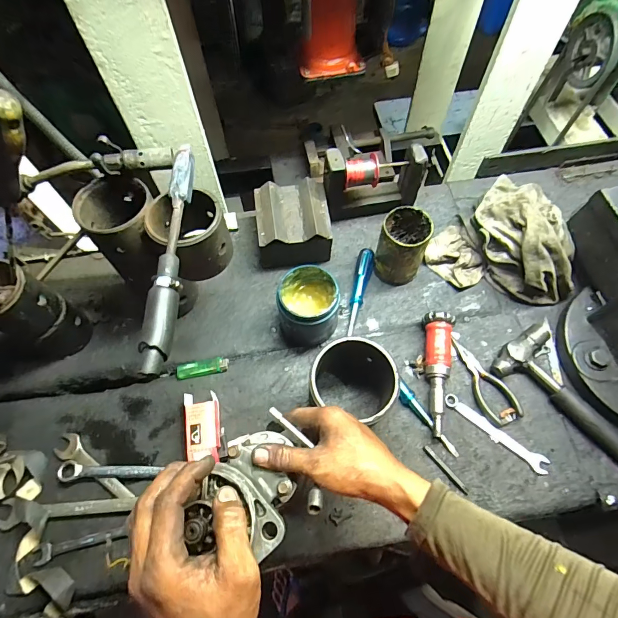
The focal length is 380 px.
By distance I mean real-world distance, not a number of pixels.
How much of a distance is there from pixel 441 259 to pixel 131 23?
58.7 cm

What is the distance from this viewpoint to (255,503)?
34.5 centimetres

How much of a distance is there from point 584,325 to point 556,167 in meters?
0.360

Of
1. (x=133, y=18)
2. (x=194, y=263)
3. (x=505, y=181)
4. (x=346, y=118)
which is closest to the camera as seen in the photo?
(x=194, y=263)

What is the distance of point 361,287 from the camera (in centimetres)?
63.3

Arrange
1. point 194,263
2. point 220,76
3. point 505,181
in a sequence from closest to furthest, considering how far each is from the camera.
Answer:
point 194,263, point 505,181, point 220,76

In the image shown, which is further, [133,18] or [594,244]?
[594,244]

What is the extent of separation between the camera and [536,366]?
1.842 feet

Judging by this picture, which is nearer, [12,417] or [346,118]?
[12,417]

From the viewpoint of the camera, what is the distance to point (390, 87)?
194.4cm

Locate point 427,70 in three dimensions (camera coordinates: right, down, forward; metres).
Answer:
(0.313, -0.630, 1.001)

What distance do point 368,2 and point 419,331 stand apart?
1.917 meters

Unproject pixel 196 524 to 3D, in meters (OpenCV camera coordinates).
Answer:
(-0.093, 0.179, 0.315)

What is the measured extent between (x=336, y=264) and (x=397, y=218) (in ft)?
0.442

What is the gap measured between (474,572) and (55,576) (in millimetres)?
479

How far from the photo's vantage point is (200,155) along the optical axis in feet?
2.447

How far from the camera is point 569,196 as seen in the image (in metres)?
0.750

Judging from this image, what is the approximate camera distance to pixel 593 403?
54.2 cm

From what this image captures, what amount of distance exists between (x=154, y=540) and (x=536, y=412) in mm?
530

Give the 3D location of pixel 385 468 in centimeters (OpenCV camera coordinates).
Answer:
(6.9, 14.4, 34.3)

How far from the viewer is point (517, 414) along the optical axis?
0.547 m

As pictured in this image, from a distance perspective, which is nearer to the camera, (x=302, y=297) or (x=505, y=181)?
(x=302, y=297)

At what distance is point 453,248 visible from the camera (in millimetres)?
671
